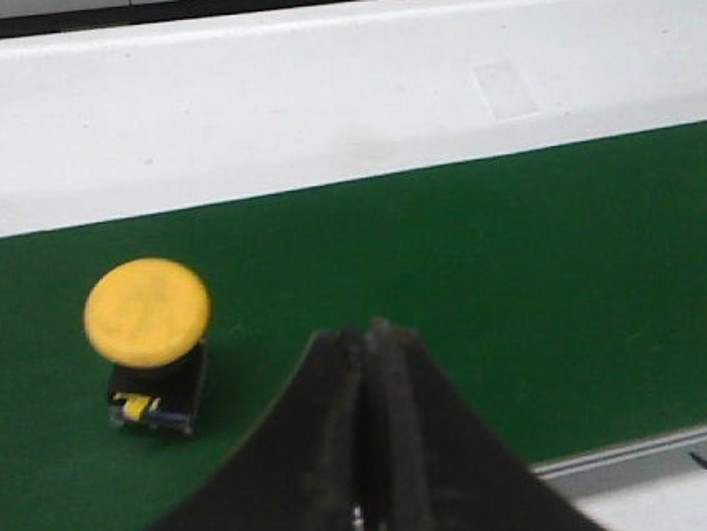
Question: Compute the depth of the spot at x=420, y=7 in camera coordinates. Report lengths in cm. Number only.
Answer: 54.7

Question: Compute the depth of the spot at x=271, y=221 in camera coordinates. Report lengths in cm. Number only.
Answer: 37.0

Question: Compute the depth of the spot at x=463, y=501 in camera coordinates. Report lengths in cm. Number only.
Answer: 7.5

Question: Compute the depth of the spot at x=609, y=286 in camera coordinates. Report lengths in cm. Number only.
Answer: 36.0

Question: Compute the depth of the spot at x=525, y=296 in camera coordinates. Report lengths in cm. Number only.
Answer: 35.6

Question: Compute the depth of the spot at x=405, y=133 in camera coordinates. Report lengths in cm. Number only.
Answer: 48.7

